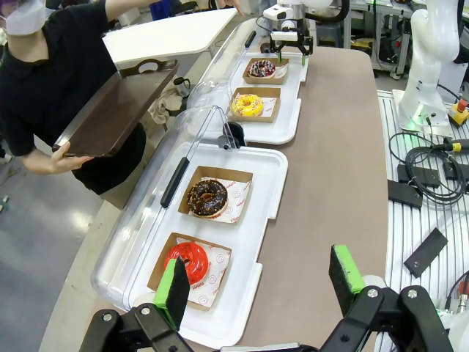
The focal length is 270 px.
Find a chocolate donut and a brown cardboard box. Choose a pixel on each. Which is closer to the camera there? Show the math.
Chocolate donut: pixel (207, 197), depth ≈ 58.8 cm
Brown cardboard box: pixel (250, 80), depth ≈ 83.0 cm
Depths: 58.8 < 83.0
Answer: chocolate donut
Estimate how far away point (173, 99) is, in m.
1.691
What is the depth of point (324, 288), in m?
0.454
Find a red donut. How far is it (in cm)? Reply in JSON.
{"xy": [191, 252], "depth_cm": 50.9}
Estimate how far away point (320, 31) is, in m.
2.172
